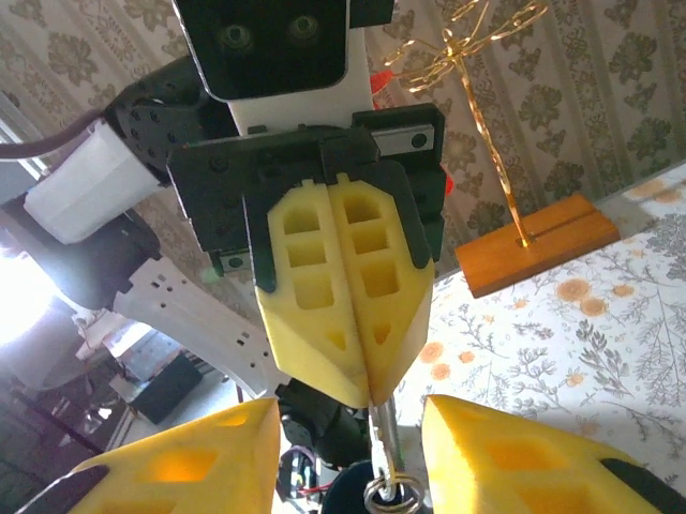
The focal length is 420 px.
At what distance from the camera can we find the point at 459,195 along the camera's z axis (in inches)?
28.20

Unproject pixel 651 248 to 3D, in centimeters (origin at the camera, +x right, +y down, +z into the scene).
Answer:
(38.8, -1.0, 52.7)

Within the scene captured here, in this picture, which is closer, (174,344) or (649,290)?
(649,290)

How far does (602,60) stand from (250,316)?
72.6cm

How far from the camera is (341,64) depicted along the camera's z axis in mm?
125

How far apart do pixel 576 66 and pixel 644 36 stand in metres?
0.099

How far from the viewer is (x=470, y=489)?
6.1 cm

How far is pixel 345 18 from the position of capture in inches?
4.46

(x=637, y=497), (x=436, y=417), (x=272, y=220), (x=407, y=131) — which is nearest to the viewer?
(x=637, y=497)

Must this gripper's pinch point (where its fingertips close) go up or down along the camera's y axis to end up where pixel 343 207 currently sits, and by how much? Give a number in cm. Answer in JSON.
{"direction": "up", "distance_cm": 5.1}

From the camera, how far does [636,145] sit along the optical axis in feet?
2.232

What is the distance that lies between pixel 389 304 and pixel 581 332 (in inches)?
18.26

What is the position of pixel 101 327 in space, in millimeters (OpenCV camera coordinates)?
(-722, 208, 1223)

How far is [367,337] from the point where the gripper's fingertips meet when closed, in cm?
2.2

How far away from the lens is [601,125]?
664mm

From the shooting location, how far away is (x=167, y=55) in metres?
0.596

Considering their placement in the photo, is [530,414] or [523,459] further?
[530,414]

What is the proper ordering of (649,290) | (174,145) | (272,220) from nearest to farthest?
(272,220), (174,145), (649,290)

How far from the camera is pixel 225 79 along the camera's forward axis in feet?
0.398

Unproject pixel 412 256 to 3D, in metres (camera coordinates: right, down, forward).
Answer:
(0.019, 0.000, 0.120)

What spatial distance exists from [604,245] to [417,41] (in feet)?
1.265

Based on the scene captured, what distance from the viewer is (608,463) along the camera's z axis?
0.202 ft

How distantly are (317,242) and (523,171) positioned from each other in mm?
666

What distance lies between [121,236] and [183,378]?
50.8 centimetres

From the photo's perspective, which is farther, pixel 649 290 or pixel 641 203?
pixel 641 203

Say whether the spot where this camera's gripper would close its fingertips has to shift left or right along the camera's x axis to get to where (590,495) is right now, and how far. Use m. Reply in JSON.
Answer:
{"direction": "right", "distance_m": 0.032}

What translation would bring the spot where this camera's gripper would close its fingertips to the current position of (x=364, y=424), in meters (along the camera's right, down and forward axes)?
(0.023, 0.183, 0.449)
